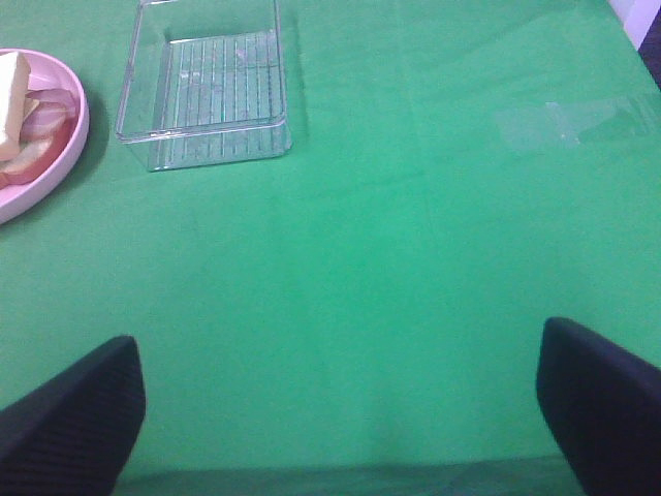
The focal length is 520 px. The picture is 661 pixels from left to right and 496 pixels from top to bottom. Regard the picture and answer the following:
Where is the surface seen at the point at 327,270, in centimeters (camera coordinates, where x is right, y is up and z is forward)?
(-0.2, -2.9, 36.5)

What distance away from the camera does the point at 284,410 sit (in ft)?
1.032

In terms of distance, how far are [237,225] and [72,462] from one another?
0.999 ft

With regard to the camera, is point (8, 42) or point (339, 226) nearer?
point (339, 226)

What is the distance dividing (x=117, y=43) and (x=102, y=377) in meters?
0.498

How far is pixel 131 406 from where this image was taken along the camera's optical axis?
0.113 m

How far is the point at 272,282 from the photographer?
1.190 ft

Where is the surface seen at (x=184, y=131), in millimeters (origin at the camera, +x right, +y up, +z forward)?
(-110, 74, 390)

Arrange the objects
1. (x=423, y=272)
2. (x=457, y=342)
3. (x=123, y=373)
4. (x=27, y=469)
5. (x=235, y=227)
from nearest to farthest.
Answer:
(x=27, y=469) → (x=123, y=373) → (x=457, y=342) → (x=423, y=272) → (x=235, y=227)

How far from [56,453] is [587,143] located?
0.424m

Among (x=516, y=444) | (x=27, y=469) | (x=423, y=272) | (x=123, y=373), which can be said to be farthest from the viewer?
(x=423, y=272)

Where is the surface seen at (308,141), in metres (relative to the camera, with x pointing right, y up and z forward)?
(-0.019, 0.074, 0.433)

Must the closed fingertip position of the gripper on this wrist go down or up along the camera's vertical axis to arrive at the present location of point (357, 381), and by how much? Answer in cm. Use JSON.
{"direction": "down", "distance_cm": 6.3}

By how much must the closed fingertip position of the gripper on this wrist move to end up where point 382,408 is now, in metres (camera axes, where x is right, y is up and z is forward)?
(0.031, -0.076, 0.191)

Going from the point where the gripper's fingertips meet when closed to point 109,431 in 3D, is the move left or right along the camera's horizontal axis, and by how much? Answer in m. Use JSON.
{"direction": "left", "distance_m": 0.044}

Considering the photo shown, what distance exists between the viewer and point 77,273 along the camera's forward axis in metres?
0.377

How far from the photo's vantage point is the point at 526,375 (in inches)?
12.44

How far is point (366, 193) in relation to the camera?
399 mm

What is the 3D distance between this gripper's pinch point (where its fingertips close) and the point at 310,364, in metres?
0.216

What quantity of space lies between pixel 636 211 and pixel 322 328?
0.790 feet

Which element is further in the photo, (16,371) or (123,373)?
(16,371)

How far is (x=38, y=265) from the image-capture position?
383 millimetres

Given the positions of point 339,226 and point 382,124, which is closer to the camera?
point 339,226

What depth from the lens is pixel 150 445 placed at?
0.309 m

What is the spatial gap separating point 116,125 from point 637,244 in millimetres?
423

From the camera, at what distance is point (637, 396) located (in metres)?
0.086

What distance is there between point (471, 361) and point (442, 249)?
0.081 meters
